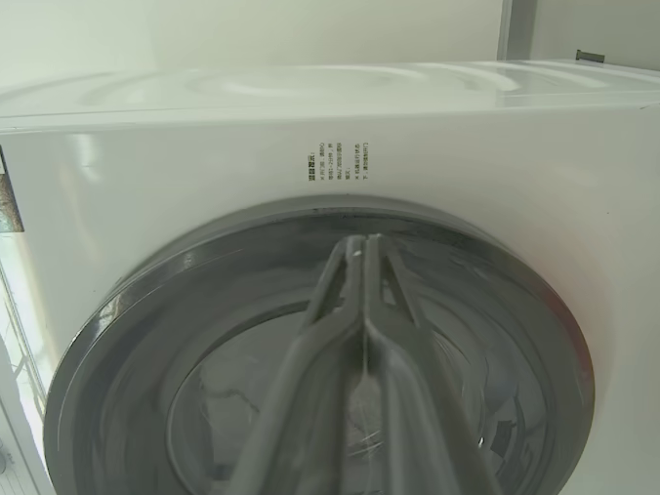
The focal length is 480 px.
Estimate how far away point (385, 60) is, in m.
0.94
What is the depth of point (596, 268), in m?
0.45
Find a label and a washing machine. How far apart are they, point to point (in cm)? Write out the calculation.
Label: at (340, 158), depth ≈ 38.0 cm
Washing machine: at (93, 222), depth ≈ 37.1 cm
Difference across the image ≈ 19.7 cm
Depth difference = 38.0 - 37.1 = 0.9 cm
Total distance = √(difference across the image² + depth difference²) = √(19.7² + 0.9²) = 19.7 cm
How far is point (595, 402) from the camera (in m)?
0.51
